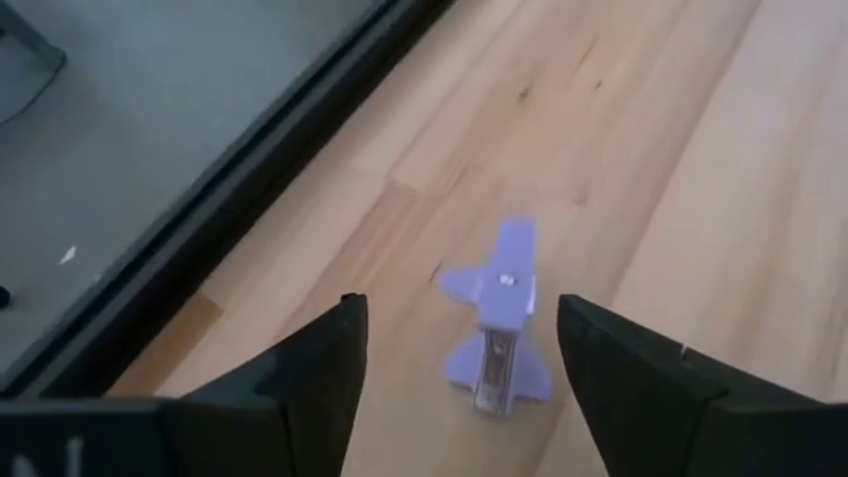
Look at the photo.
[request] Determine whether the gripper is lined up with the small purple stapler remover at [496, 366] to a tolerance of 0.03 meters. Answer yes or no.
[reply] Yes.
